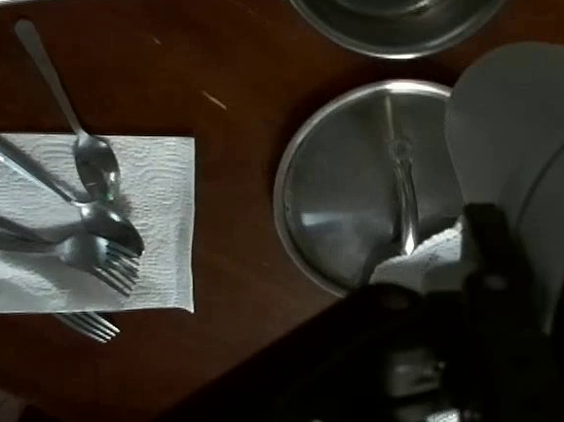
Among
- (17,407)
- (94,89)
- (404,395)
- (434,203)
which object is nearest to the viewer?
(404,395)

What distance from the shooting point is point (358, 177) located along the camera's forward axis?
547 millimetres

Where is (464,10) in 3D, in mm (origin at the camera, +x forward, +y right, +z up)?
(436, 115, 127)

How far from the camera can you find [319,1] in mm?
460

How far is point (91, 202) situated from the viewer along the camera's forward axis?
1.805 ft

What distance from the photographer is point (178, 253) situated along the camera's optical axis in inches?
22.61

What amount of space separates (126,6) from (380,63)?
0.588 feet

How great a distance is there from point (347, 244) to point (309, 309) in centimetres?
6.9

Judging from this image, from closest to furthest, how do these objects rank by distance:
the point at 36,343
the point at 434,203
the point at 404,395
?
the point at 404,395 → the point at 434,203 → the point at 36,343

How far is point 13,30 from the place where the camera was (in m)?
0.503

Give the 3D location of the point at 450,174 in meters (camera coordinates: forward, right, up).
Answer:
(0.544, 0.131, 0.028)

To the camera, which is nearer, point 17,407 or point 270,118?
point 270,118

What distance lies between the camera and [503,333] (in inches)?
4.03

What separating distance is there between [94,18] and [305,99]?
15.3 centimetres

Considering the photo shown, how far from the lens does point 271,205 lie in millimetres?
559

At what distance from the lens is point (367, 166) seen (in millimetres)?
542

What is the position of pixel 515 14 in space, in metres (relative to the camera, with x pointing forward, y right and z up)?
(0.496, 0.169, 0.144)

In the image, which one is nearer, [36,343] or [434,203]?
[434,203]

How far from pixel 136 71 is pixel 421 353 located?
1.417 feet

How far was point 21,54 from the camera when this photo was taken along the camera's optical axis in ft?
1.675

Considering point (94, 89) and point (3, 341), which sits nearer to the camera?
point (94, 89)

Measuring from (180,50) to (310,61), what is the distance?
0.297ft

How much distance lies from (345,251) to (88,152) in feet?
0.677
